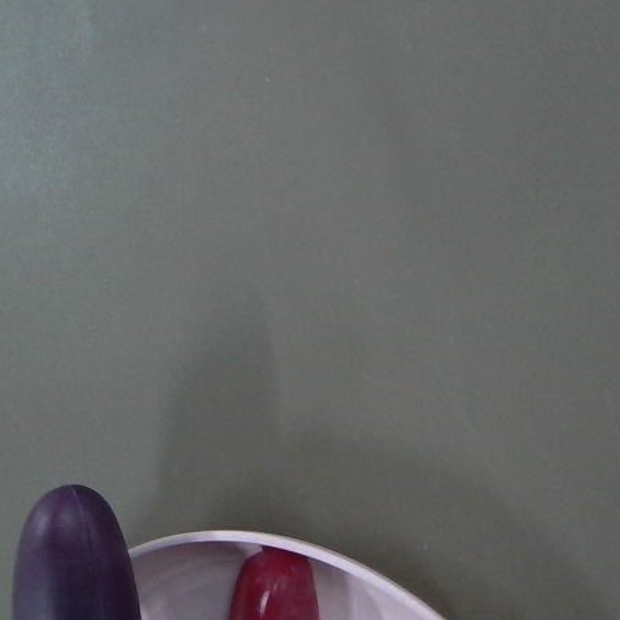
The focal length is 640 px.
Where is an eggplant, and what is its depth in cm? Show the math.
Location: (72, 575)
Opposite edges: (18, 552), (127, 552)
Apparent size = 127 - 18 = 109 px
True size ≈ 3.4 cm
Distance from the camera = focal length · true size / apparent size = 640 · 3.4 / 109 = 20.0 cm
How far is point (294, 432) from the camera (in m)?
0.236
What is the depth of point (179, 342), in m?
0.251
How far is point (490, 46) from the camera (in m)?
0.205
